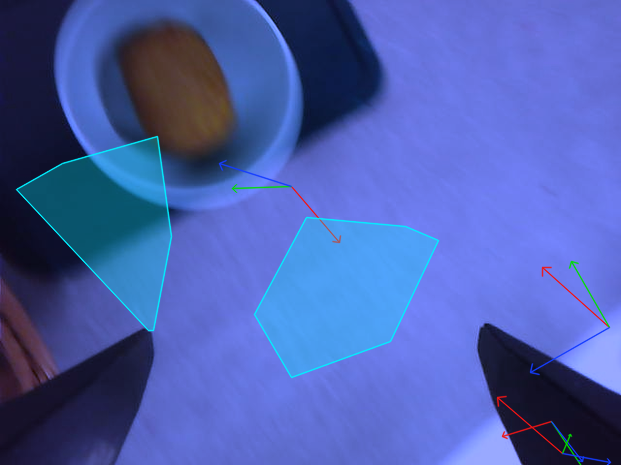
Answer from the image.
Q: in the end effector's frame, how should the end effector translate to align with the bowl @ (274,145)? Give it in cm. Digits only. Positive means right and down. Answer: (-2.7, -2.8)
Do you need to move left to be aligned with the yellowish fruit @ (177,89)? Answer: Yes
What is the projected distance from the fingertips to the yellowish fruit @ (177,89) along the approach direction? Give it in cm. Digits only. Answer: 15.8
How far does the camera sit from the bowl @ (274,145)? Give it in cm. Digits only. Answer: 26.1
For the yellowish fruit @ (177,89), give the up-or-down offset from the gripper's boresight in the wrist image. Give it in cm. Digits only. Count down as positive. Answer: -6.0
